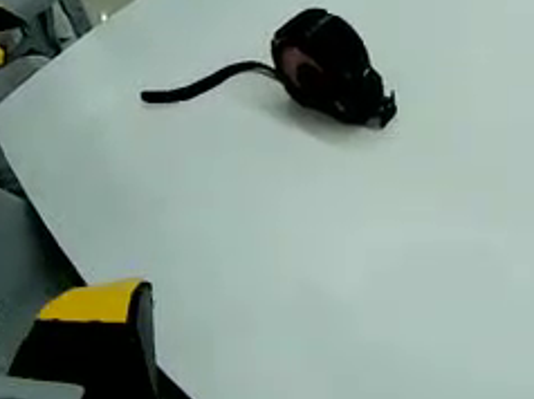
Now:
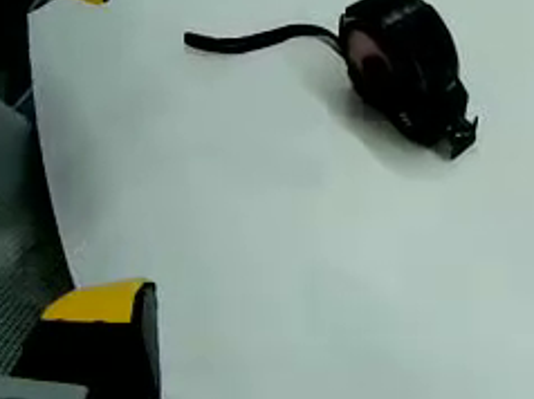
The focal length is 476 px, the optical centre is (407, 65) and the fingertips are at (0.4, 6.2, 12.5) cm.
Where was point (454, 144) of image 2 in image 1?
[381, 117]
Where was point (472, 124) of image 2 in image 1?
[390, 98]
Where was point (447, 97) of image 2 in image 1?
[367, 81]
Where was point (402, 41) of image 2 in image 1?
[324, 45]
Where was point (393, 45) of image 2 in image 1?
[318, 51]
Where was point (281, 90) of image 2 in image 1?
[232, 118]
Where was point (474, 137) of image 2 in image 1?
[395, 108]
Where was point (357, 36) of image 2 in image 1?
[288, 52]
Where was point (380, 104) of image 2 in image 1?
[316, 104]
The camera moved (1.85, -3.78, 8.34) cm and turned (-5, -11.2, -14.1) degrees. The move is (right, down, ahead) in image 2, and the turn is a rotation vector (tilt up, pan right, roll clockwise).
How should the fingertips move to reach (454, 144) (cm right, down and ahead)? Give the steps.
Match in image 1: (381, 117)
Lens distortion: small
With the camera's turn undone = (381, 117) rotated by (5, 11.2, 14.1) degrees = (467, 79)
Disparity in y = 79 − 144 = -65 px
Pixels from centre = 79 − 65 = 14 px
Depth = (focal length × move down − pixels from centre × move ahead) / disparity = (476 × (-3.78) − 14 × 8.34) / (-65) = (-1799.28 − 116.76) / (-65) = -1916.04 / (-65) = 29.5 cm
Right of the camera = (x − centre x) × depth / focal length = (454 − 407) × 29.5 / 476 = 2.9 cm
Down from the camera = (y − centre y) × depth / focal length = (144 − 65) × 29.5 / 476 = 4.9 cm
From the fingertips = (right, down, depth) − fingertips = (2.9, 4.9, 29.5) − (0.4, 6.2, 12.5) = (2.5, -1.3, 17.0) cm
Between the fingers? no
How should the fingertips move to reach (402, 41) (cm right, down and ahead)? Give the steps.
Match in image 1: (324, 45)
Lens distortion: small
With the camera's turn undone = (324, 45) rotated by (5, 11.2, 14.1) degrees = (429, -4)
Disparity in y = -4 − 41 = -45 px
Pixels from centre = -4 − 65 = -69 px
Depth = (focal length × move down − pixels from centre × move ahead) / disparity = (476 × (-3.78) − (-69) × 8.34) / (-45) = (-1799.28 − (-575.46)) / (-45) = -1223.82 / (-45) = 27.2 cm
Right of the camera = (x − centre x) × depth / focal length = (402 − 407) × 27.2 / 476 = -0.3 cm
Down from the camera = (y − centre y) × depth / focal length = (41 − 65) × 27.2 / 476 = -1.4 cm
From the fingertips = (right, down, depth) − fingertips = (-0.3, -1.4, 27.2) − (0.4, 6.2, 12.5) = (-0.7, -7.6, 14.7) cm
Between the fingers? no
